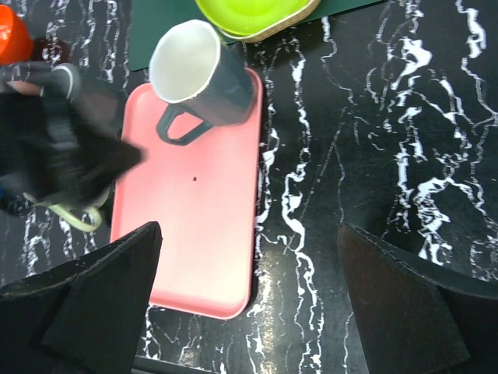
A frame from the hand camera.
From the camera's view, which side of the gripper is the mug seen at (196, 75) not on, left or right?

Right.

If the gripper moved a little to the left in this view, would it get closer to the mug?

Yes.

